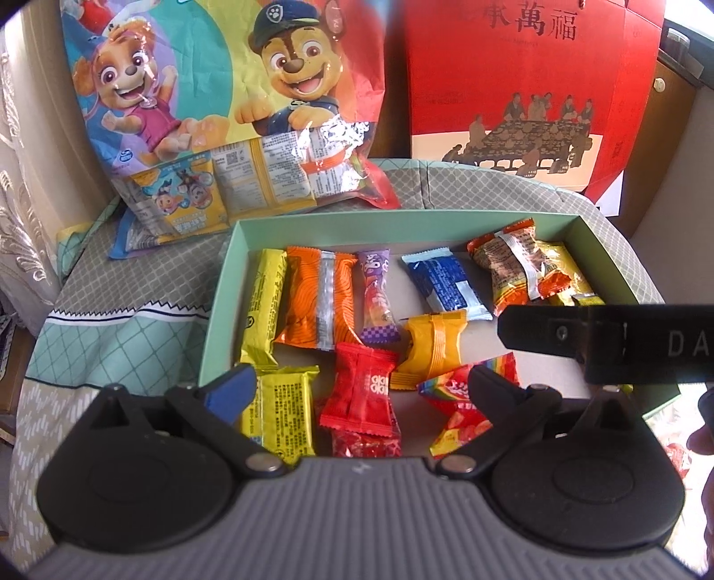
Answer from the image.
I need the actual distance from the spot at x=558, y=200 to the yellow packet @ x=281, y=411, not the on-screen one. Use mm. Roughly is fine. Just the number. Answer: 471
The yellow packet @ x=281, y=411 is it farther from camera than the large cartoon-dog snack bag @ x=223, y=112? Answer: no
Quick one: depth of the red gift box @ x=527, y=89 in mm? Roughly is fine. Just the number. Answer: 360
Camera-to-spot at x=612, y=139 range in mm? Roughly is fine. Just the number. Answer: 437
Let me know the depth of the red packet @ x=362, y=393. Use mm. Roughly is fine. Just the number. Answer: 222
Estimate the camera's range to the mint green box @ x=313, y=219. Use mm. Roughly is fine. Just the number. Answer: 309
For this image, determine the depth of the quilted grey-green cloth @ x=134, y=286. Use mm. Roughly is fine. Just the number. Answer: 311
